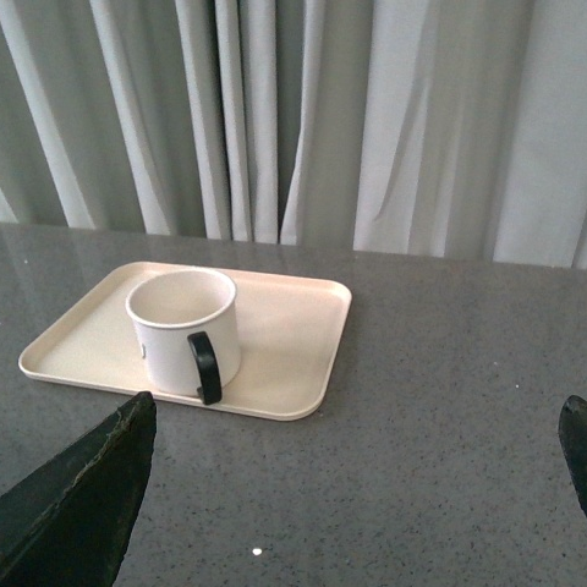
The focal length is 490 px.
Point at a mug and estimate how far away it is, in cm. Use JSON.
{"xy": [180, 311], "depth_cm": 47.8}
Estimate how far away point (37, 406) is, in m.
0.43
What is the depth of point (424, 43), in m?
0.49
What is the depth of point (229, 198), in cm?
69.4
